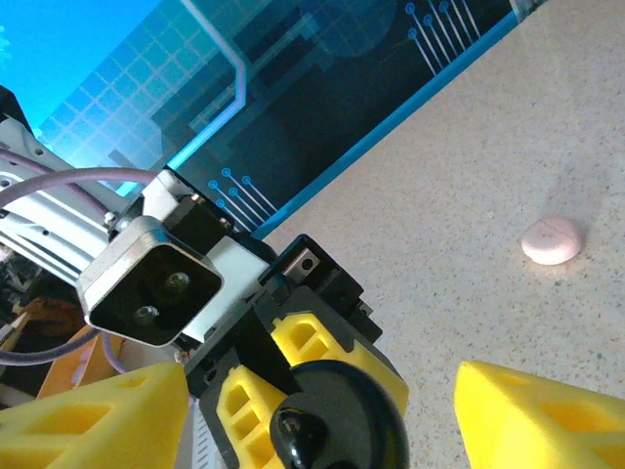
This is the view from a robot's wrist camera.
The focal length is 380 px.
Prompt: How much distance separates the camera from point [119, 283]? (Unit: inches) Tell me briefly.
Response: Measured from the camera, point [119, 283] is 5.4 inches away.

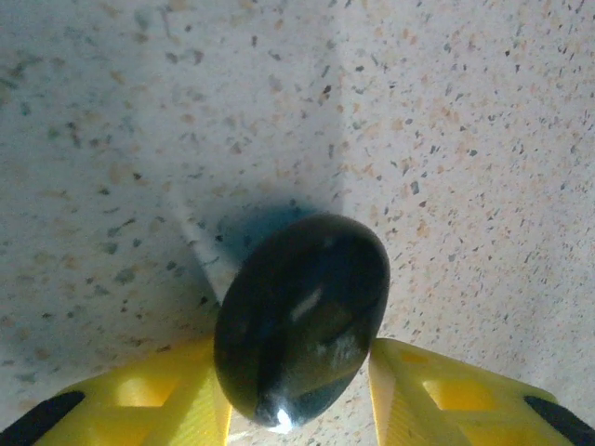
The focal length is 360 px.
Prompt: How much distance separates the camera from point [213, 92]? (Unit: inches) Tell me briefly.
Response: Measured from the camera, point [213, 92] is 2.8 inches away.

